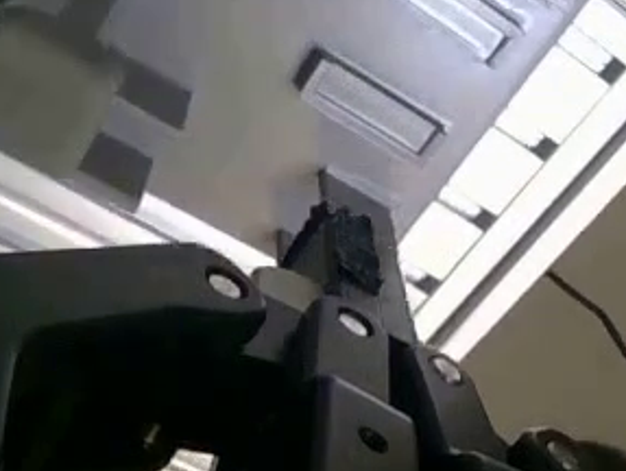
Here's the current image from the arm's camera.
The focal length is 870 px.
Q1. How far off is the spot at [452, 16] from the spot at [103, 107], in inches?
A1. 6.4

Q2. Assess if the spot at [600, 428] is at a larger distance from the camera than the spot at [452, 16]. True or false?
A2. True.

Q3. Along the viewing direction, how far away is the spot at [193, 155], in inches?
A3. 13.6

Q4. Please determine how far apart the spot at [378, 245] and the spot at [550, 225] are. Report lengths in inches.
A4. 9.2

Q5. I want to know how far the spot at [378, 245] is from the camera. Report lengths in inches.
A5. 6.3

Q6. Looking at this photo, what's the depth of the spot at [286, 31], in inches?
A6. 12.7

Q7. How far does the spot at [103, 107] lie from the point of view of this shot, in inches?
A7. 7.7

